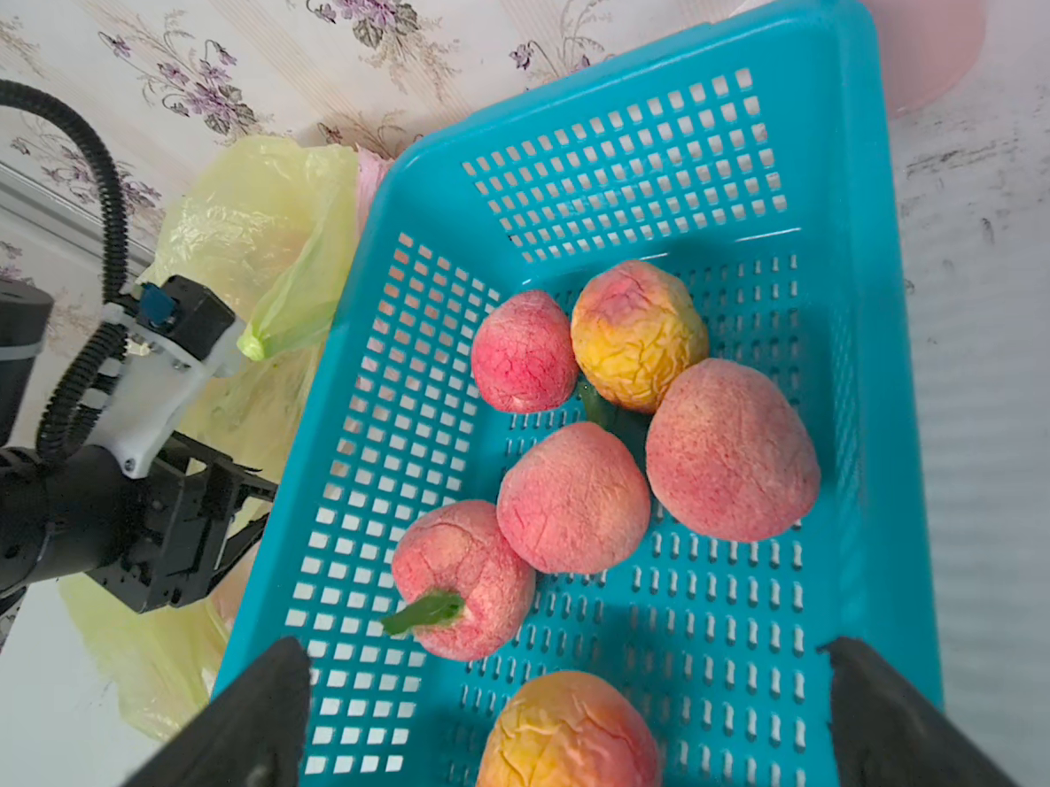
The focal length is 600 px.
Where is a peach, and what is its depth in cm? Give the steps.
Pixel: (731, 459)
Edges: (667, 510), (789, 404)
Span in the image = sqrt((789 - 667)**2 + (510 - 404)**2) = 162 px
Actual span ~ 6.2 cm
Distance from the camera = focal length * actual span / span in the image = 600 * 6.2 / 162 = 23.0 cm
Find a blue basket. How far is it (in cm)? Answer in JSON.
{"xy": [702, 157], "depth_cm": 30.2}
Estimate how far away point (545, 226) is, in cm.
36.6
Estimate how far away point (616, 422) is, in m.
0.317
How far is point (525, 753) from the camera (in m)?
0.216
